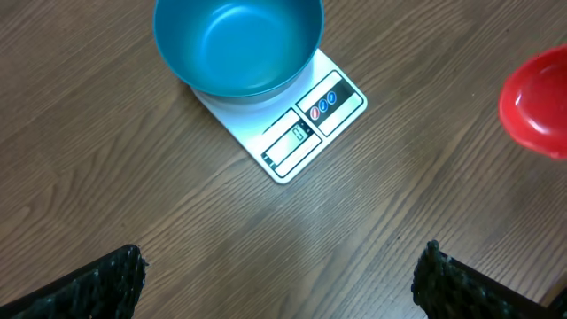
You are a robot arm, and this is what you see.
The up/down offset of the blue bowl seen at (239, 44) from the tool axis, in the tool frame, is 4.5 cm up.
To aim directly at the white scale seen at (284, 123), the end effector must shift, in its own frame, down.
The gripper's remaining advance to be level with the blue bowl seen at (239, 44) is 29.6 cm.
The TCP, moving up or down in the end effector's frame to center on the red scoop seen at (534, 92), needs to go 3.3 cm up.
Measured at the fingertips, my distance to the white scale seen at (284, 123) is 25.9 cm.
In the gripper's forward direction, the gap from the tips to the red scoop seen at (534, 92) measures 10.3 cm.
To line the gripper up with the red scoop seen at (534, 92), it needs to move 15.2 cm to the right.
